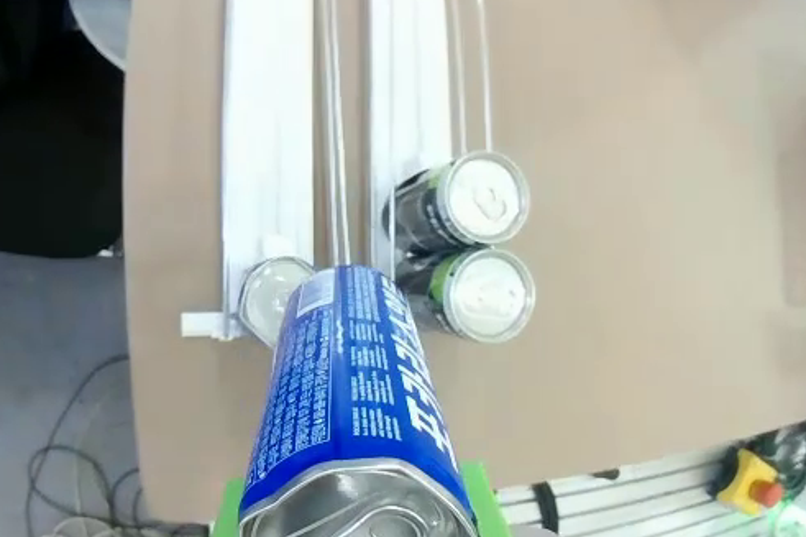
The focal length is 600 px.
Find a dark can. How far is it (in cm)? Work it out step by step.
Location: (468, 201)
Edges: (452, 163), (467, 246)
Size in pixels = √((467 − 452)² + (246 − 163)²) = 84 px
Physical size ≈ 4.8 cm
Distance = focal length × physical size ÷ size in pixels = 600 × 4.8 ÷ 84 = 34.3 cm
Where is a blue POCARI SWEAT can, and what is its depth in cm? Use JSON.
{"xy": [358, 536], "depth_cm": 11.2}
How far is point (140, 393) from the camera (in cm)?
44.9
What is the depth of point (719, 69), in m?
0.53
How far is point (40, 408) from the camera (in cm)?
127.9
